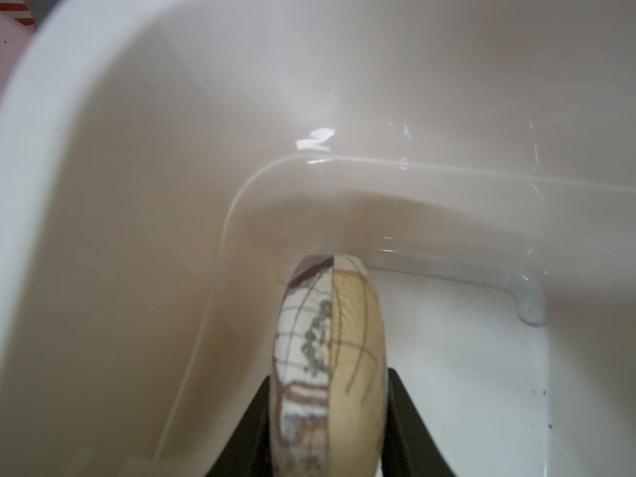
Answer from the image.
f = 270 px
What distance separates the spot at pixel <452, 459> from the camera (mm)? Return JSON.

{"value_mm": 179}

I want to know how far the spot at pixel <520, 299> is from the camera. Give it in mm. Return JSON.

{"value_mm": 192}

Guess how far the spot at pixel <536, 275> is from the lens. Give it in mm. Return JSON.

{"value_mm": 185}

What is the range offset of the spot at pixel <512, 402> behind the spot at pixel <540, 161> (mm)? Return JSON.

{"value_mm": 109}

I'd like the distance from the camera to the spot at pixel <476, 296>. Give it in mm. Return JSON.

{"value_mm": 191}

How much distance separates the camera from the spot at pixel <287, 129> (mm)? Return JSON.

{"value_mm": 69}

